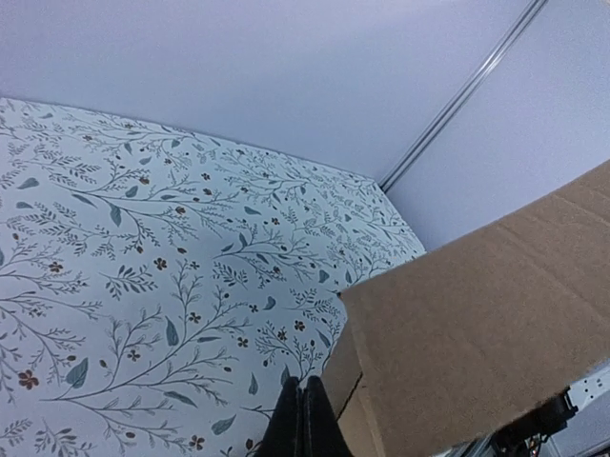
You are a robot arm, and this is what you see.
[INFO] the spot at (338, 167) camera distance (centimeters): 89.3
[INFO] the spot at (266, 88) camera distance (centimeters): 61.1
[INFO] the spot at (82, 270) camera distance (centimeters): 29.5
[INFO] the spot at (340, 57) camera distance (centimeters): 61.8
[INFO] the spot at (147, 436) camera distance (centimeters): 22.3
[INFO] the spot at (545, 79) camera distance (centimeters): 65.9
